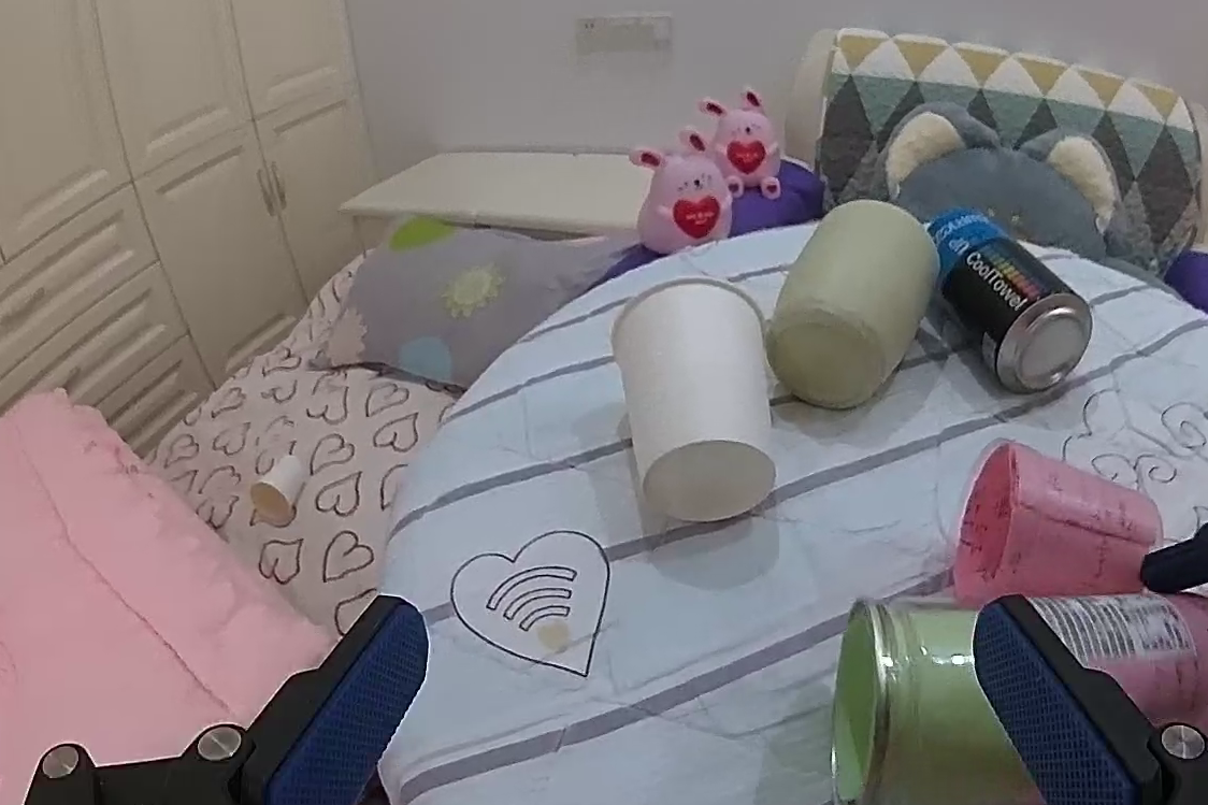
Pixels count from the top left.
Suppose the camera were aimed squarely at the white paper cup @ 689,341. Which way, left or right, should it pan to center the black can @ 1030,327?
right
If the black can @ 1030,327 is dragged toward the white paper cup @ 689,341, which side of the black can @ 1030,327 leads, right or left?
left
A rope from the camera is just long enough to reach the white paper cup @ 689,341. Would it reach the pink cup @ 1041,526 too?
yes
